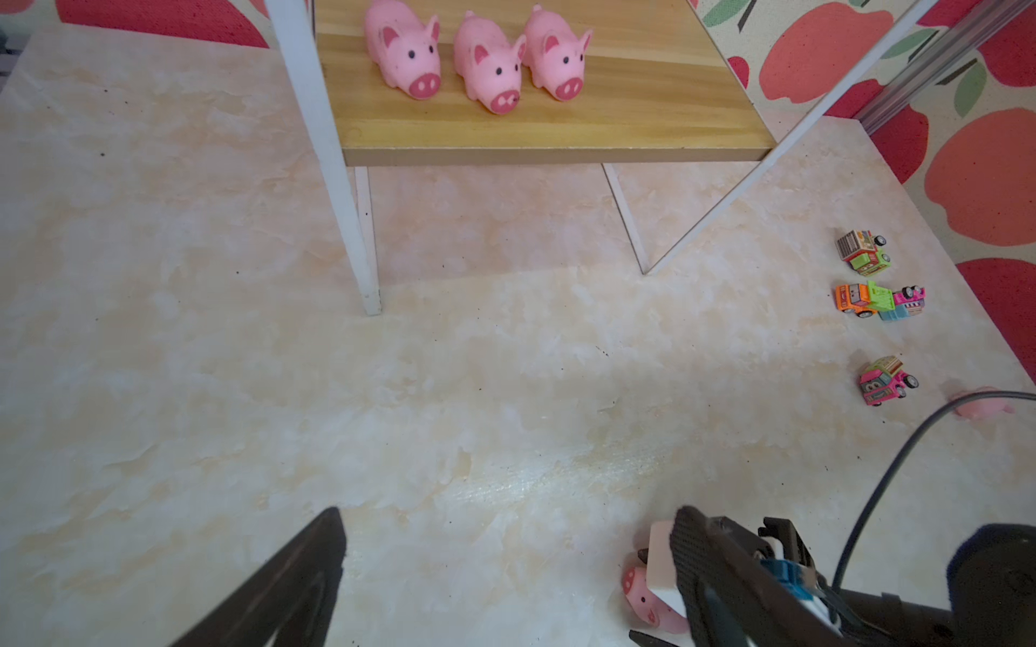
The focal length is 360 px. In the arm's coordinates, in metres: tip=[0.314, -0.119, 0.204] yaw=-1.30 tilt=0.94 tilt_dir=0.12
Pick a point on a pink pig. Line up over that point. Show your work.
Pink pig: at (401, 41)
Spot straight below the gripper: (454, 513)
Offset right in the picture ≈ -0.048 m
Offset up in the picture ≈ 0.192 m
Picture right, in the arm's axes = (cos(yaw), sin(yaw)) = (cos(-1.30), sin(-1.30)) = (0.267, -0.964)
Picture up, in the arm's axes = (-sin(yaw), cos(yaw)) = (0.964, 0.267)
Move = offset right × picture right + offset up × picture up = -0.048 × (0.267, -0.964) + 0.192 × (0.964, 0.267) = (0.172, 0.098) m
New position = tip + move = (0.314, -0.119) + (0.172, 0.098) = (0.486, -0.021) m
Distance to move = √(0.172² + 0.098²) = 0.198 m
Lined up already (within 0.02 m)? 0.198 ≥ 0.02, so no
